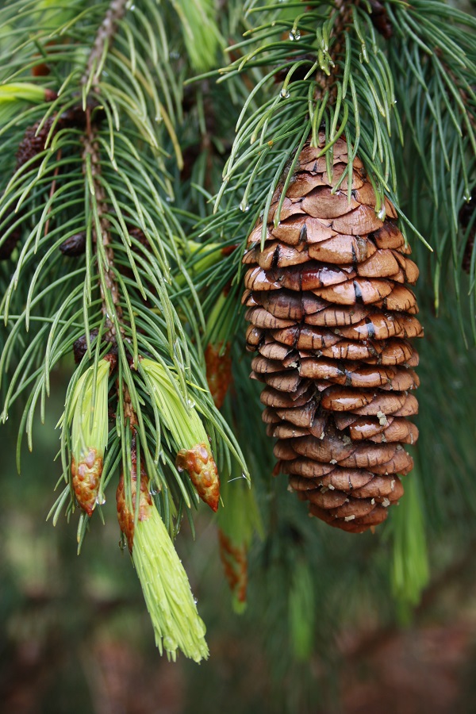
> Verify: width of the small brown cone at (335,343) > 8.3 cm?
no
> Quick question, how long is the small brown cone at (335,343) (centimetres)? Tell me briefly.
I make the small brown cone at (335,343) about 10.5 cm.
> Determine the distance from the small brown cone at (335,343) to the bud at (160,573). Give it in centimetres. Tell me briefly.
They're about 7.3 cm apart.
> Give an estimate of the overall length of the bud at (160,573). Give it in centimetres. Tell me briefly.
Around 5.5 cm, longest side.
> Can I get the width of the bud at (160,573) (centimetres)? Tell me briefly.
Probably around 1.1 cm.
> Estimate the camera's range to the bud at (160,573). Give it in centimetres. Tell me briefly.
The depth is 23.5 cm.
